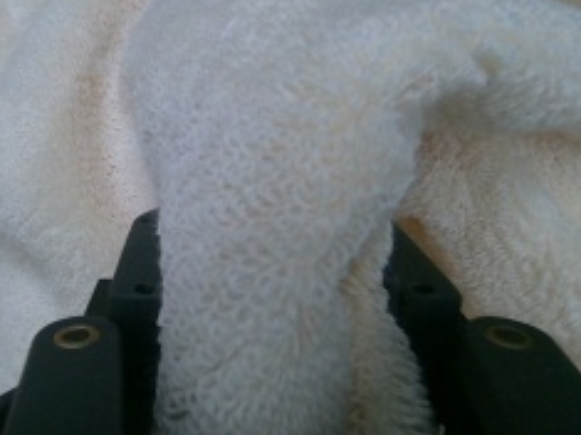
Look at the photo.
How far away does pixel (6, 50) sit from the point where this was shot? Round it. From the viewpoint of this photo, pixel (6, 50) is 7 in away.
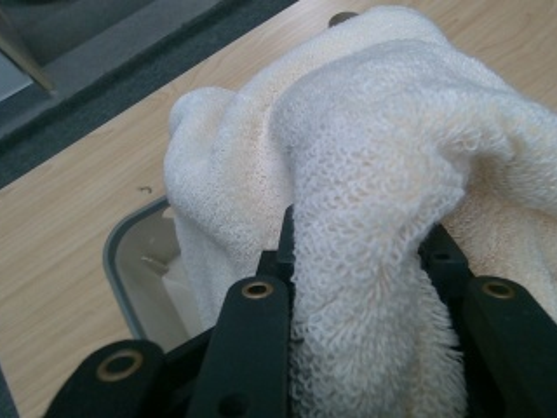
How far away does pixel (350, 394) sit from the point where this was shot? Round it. From the viewpoint of this photo, pixel (350, 394) is 3 in away.
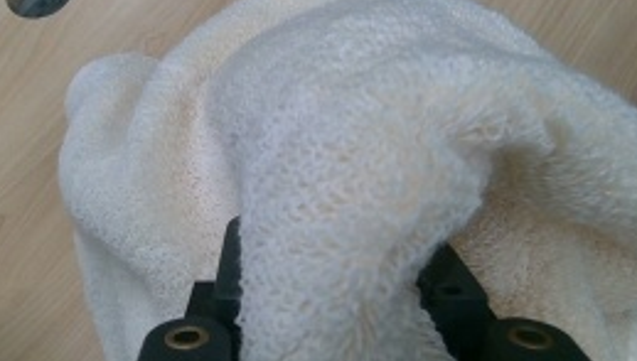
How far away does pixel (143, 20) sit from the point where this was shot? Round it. From the viewpoint of this photo, pixel (143, 20) is 14 in away.
